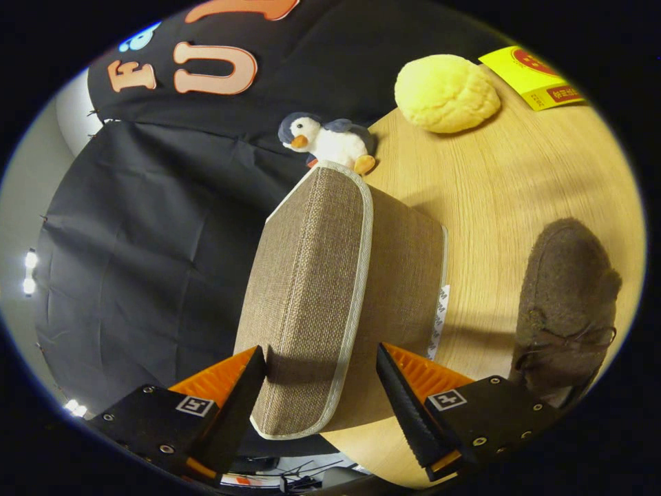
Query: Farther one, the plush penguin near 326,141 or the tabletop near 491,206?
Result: the plush penguin
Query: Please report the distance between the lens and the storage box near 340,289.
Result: 14.8 centimeters
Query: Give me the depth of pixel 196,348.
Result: 71.1 centimeters
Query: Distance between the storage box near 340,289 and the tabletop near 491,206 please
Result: 20.1 centimeters
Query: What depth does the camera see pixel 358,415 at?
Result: 14.7 centimeters
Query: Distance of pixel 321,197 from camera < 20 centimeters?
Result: yes
